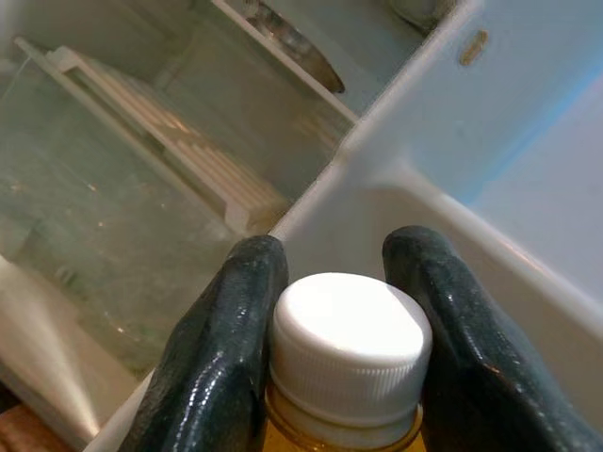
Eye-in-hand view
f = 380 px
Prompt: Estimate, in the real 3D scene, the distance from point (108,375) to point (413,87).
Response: 17.0 inches

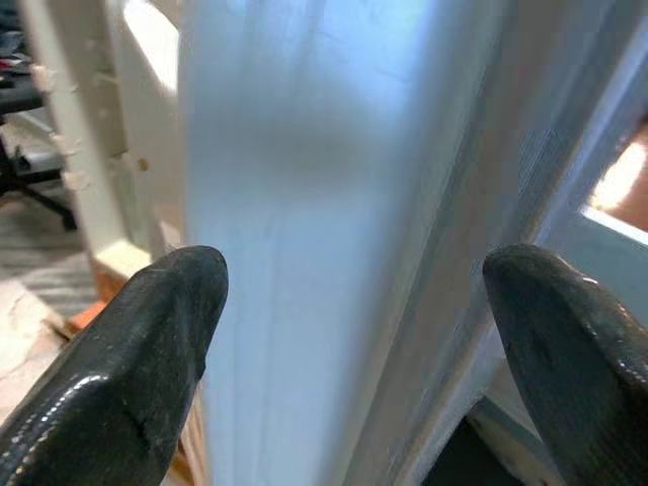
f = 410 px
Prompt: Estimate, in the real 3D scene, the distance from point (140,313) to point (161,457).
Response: 0.9 inches

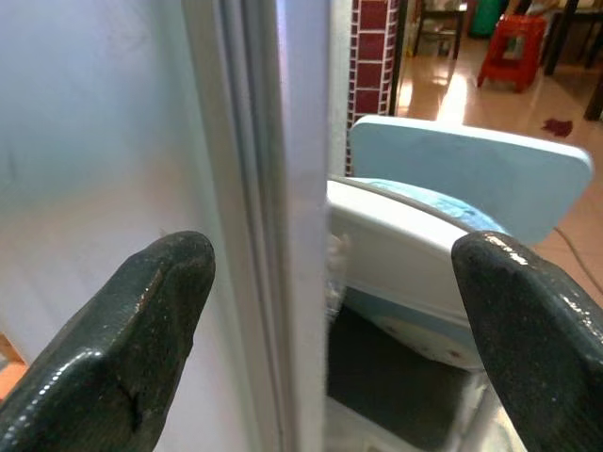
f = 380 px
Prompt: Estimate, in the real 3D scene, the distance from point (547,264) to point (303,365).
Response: 5.2 inches

